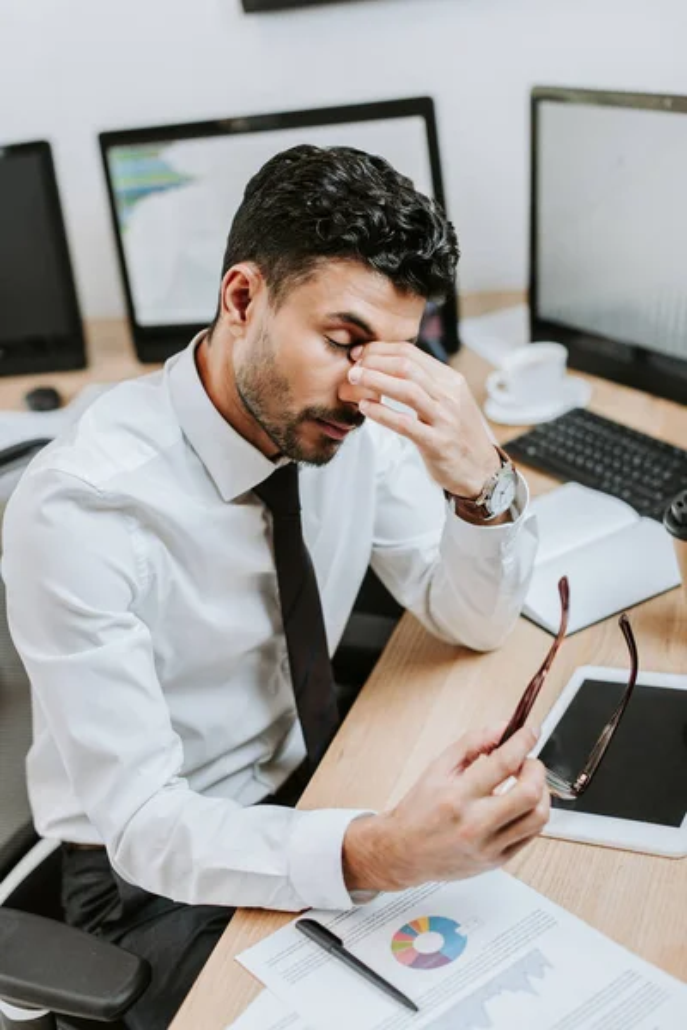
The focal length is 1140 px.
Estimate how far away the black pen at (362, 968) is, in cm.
93.6
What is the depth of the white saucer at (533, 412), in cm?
180.5
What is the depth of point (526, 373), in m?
1.82
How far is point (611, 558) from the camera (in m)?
1.43
